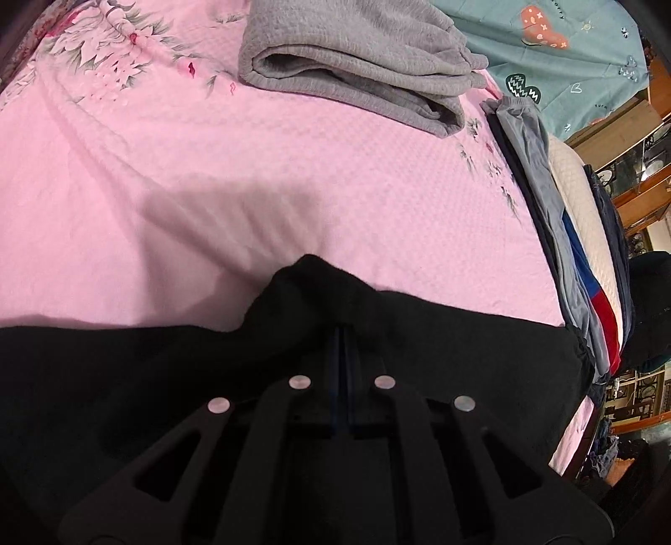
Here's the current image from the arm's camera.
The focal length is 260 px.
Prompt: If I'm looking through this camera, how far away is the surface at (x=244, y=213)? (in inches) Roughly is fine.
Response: 5

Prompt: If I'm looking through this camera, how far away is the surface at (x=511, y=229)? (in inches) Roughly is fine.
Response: 11

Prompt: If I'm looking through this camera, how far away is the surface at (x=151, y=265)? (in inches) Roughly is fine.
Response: 4

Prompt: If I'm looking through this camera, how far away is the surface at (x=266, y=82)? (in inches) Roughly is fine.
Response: 6

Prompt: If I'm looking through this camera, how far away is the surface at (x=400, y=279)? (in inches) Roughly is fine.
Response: 6

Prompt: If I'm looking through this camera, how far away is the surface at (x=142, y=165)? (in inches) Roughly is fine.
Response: 4

